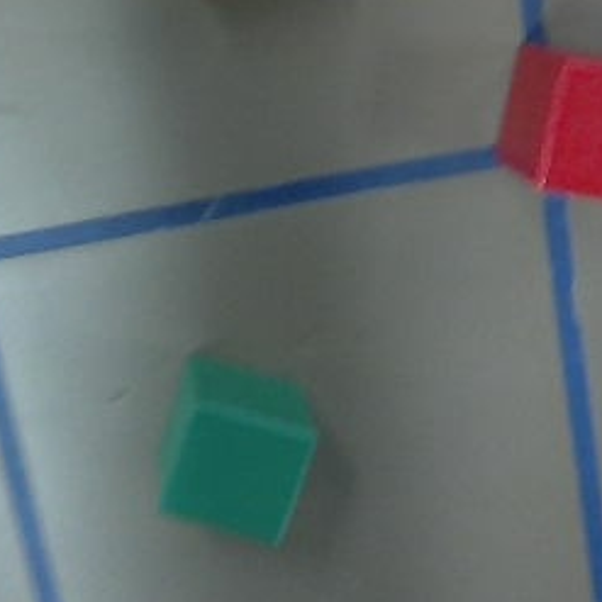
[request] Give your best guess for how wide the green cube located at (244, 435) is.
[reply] Approx. 54 mm
